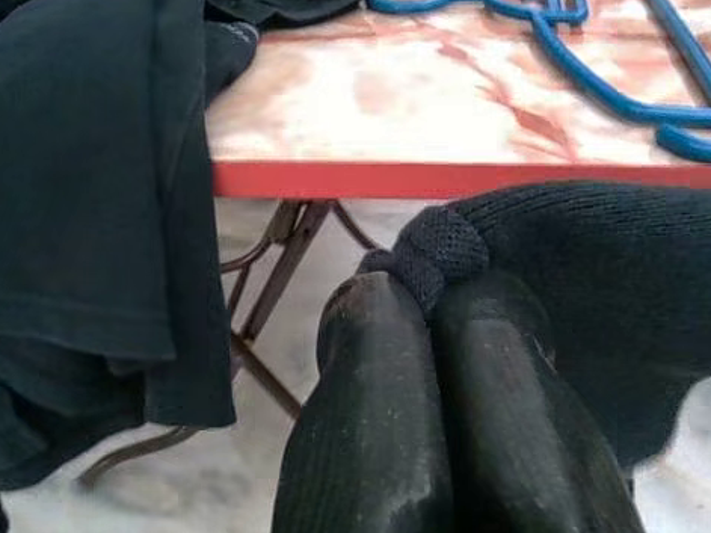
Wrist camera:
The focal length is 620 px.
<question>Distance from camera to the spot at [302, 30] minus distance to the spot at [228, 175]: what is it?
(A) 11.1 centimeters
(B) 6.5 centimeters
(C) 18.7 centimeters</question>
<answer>(A) 11.1 centimeters</answer>
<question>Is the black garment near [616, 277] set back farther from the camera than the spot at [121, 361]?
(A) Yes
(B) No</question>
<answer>(B) No</answer>
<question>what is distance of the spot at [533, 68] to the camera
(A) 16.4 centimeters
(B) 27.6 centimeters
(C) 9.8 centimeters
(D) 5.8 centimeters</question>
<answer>(B) 27.6 centimeters</answer>
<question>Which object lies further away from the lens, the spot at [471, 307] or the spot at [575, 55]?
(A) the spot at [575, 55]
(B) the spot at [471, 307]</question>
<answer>(A) the spot at [575, 55]</answer>
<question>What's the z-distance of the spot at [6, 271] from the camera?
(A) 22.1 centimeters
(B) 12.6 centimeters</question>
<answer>(A) 22.1 centimeters</answer>
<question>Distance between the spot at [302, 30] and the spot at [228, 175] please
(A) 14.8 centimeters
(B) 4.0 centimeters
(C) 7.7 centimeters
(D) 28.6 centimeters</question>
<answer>(A) 14.8 centimeters</answer>
